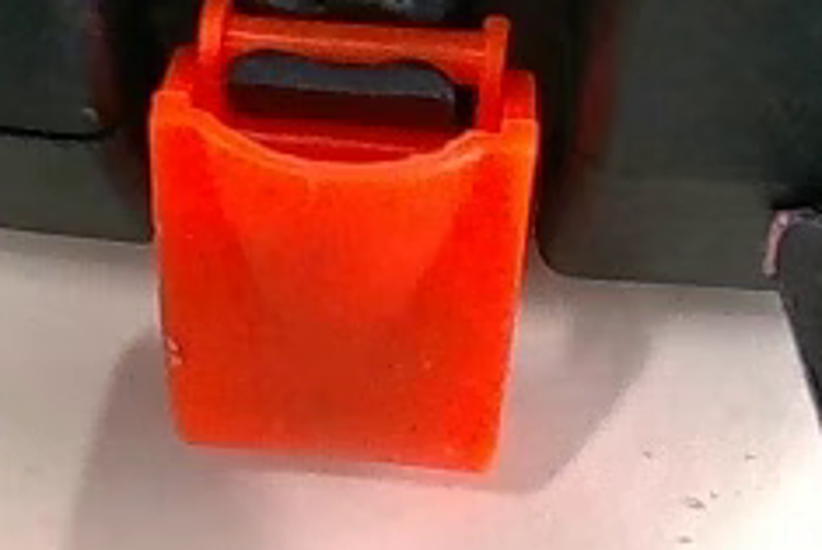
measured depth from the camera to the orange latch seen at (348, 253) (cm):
10.5
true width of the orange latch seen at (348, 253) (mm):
28
